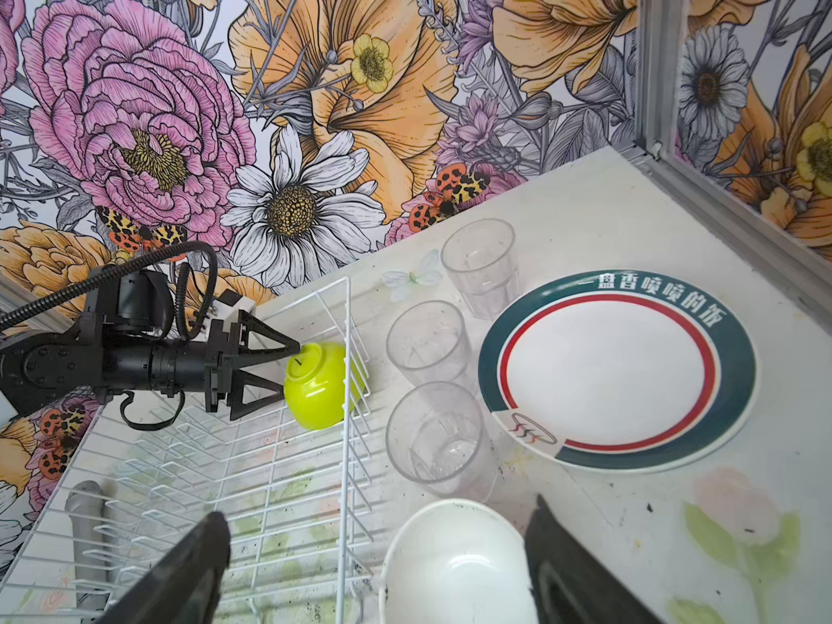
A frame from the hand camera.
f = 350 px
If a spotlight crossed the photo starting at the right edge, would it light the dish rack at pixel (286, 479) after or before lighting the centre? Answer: after
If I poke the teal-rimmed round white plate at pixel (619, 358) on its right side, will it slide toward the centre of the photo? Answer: yes
